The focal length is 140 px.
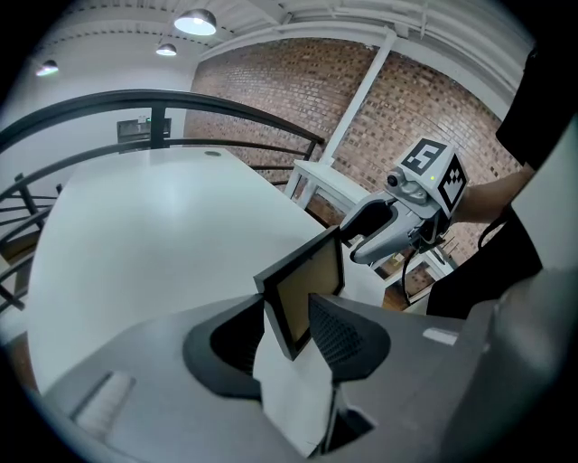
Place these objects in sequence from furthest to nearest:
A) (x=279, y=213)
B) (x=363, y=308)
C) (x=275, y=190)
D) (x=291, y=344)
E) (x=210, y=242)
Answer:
1. (x=275, y=190)
2. (x=279, y=213)
3. (x=210, y=242)
4. (x=291, y=344)
5. (x=363, y=308)

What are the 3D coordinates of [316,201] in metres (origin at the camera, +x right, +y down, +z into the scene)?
(0.377, -0.365, 1.792)

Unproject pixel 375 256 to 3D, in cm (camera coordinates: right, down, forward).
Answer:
(9.5, 3.1, 13.3)

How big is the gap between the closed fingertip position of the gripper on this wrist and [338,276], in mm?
123

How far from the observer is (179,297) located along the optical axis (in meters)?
0.125

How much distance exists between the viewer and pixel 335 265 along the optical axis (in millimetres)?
192

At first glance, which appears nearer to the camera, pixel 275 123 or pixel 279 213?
pixel 279 213

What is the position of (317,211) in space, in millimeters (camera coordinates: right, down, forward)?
(401, -239, 1857)

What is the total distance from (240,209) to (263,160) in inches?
87.46

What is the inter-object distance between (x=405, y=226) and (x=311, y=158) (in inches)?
70.60

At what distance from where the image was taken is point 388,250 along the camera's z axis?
130 millimetres

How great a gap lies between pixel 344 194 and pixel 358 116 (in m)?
1.191

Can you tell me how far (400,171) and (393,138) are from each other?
61.74 inches

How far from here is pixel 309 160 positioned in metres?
1.676

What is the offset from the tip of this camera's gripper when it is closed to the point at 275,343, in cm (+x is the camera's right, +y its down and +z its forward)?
(-2.3, 8.0, 2.0)

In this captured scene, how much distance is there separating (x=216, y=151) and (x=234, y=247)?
0.500m

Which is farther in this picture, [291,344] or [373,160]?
[373,160]

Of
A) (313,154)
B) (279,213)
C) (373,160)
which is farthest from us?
(313,154)

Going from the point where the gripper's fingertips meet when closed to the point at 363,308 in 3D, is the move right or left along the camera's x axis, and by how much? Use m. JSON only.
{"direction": "right", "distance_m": 0.032}

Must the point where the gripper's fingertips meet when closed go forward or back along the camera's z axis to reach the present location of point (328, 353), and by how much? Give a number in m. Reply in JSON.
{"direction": "back", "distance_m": 0.042}

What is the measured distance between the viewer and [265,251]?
227 millimetres

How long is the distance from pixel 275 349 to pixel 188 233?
0.207 metres

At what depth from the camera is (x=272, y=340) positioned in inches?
5.15

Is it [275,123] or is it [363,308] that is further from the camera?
[275,123]

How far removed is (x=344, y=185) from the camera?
2.970 ft

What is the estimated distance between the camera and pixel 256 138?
2.065 m

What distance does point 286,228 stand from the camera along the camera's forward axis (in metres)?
0.296
